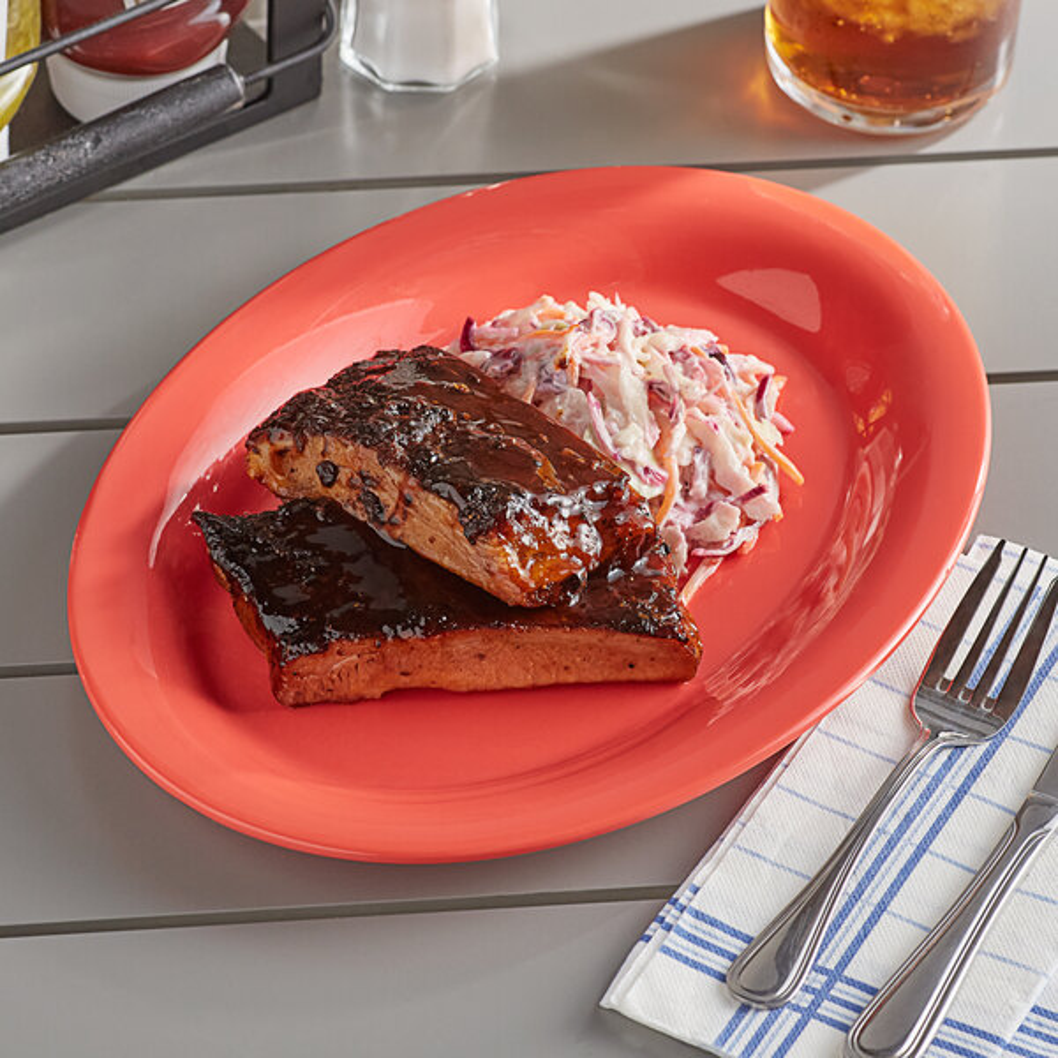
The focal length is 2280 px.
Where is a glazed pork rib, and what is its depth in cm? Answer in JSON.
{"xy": [427, 614], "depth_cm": 67.1}
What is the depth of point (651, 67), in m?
0.951
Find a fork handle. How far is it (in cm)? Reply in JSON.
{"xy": [815, 901], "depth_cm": 62.5}
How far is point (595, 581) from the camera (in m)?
0.689
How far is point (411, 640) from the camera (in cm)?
66.6
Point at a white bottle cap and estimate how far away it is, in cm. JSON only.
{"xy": [111, 87], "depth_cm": 88.1}
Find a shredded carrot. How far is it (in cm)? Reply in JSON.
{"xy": [767, 445], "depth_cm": 75.0}
